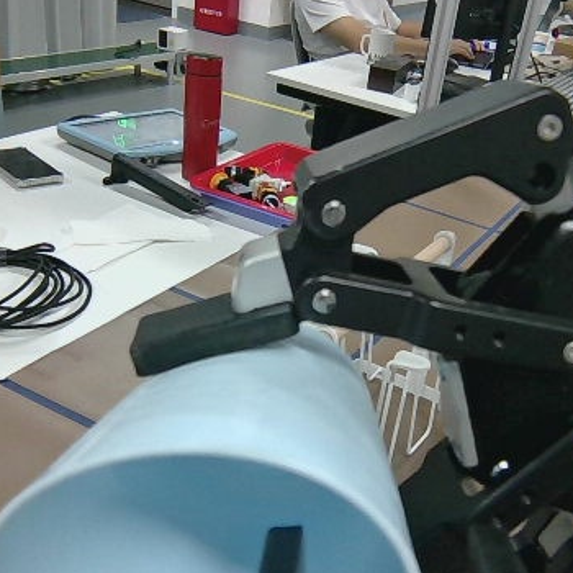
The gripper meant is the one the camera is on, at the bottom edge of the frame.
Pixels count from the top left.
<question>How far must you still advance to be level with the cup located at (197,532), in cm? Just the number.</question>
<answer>2</answer>
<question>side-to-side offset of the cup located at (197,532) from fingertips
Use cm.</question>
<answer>left: 5</answer>
